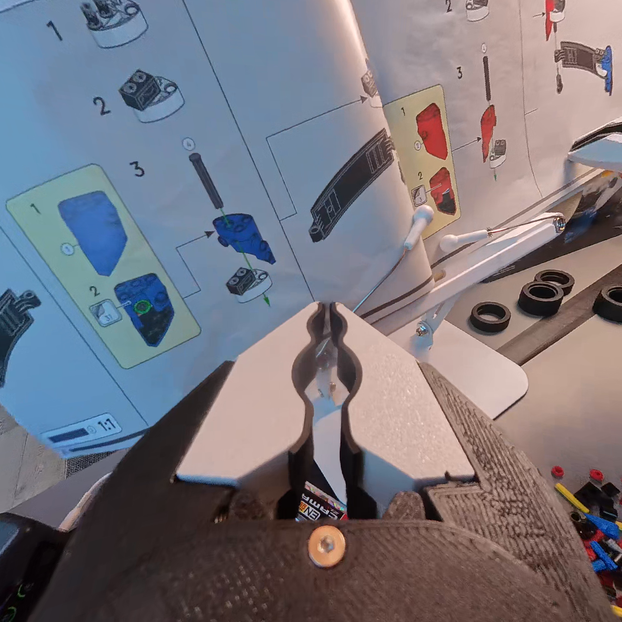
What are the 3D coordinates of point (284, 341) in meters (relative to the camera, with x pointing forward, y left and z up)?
(0.105, 0.009, -0.011)

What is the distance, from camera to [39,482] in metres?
1.134

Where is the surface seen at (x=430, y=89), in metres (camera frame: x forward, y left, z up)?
(0.168, -0.063, 0.115)

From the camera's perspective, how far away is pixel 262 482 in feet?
0.209

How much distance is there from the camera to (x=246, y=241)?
13.4cm

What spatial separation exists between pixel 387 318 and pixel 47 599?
0.143 metres

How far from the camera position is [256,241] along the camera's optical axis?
13.4 centimetres

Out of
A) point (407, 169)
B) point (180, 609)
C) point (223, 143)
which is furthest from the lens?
point (407, 169)

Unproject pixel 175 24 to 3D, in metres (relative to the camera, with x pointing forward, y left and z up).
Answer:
(0.117, 0.046, 0.097)

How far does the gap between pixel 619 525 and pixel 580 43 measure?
1.078ft

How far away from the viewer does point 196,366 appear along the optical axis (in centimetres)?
13.9

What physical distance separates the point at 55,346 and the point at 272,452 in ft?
0.378

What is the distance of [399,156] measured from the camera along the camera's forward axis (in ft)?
0.538

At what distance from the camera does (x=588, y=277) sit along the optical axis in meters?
0.389

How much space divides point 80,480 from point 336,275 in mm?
363

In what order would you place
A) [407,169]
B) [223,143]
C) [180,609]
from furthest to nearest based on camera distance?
[407,169] > [223,143] > [180,609]

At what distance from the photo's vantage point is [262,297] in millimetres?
137

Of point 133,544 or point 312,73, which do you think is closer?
point 133,544

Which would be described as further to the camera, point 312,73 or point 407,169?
point 407,169

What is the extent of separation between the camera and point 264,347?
0.335ft

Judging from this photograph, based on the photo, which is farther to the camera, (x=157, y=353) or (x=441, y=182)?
(x=441, y=182)

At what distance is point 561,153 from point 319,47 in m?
0.196

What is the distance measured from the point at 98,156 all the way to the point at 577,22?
11.63 inches
